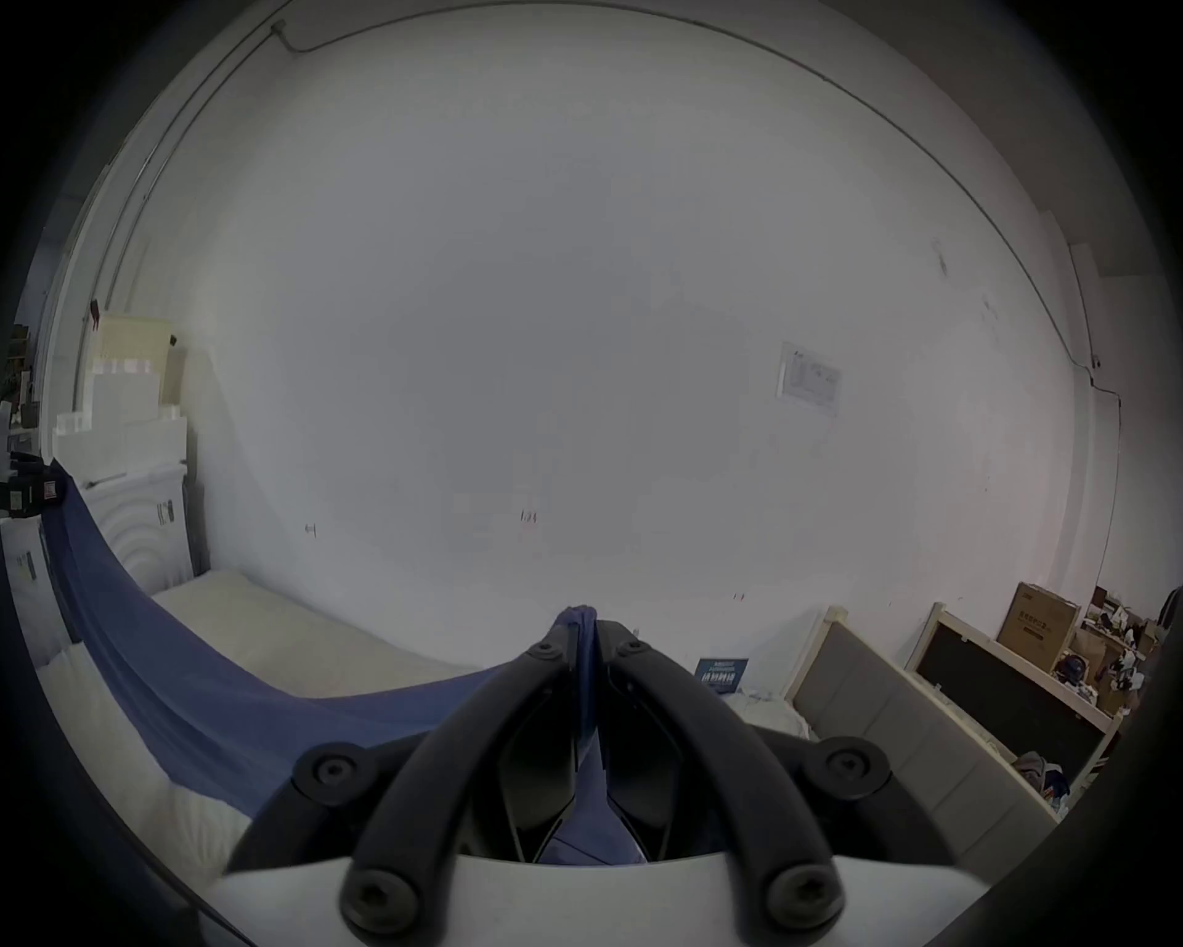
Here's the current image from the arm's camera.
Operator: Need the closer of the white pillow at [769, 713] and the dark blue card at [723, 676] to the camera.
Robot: white pillow
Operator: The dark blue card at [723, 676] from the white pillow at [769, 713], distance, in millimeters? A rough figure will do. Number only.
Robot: 196
